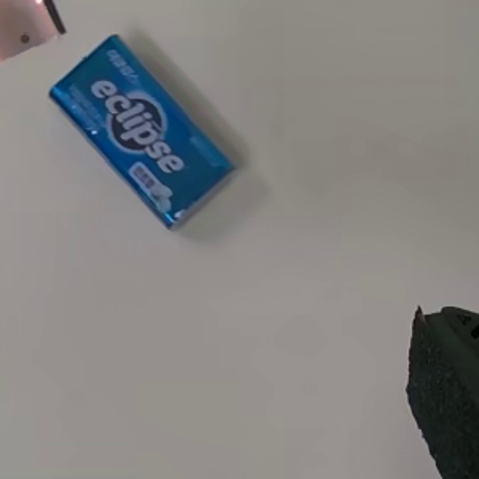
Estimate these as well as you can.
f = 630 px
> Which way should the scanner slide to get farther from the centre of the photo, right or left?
left
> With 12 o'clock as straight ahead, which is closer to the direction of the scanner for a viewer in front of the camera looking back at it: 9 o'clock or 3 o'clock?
3 o'clock
